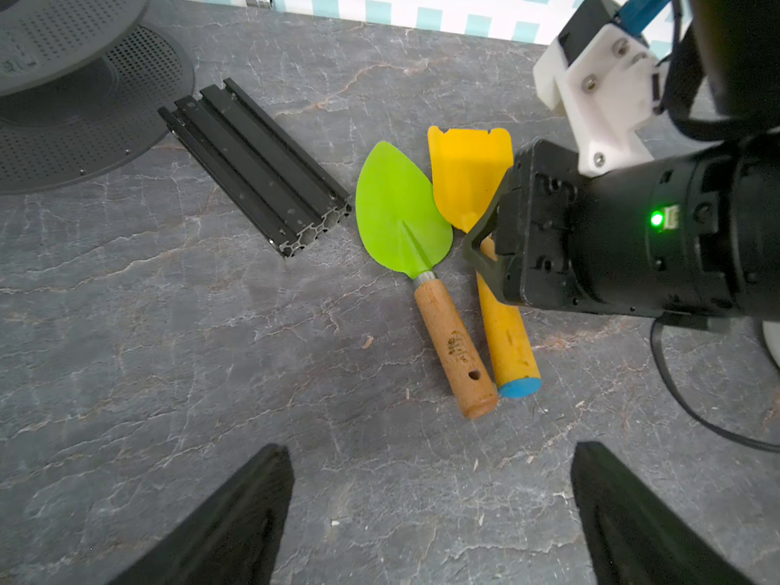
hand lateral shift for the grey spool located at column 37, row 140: 0.282m to the left.
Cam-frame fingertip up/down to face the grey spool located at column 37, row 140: Up.
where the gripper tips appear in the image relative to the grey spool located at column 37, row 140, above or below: Below.
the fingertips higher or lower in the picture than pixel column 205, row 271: Lower.
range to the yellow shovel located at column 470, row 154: 0.275m.
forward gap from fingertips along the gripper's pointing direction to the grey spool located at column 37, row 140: 0.196m.
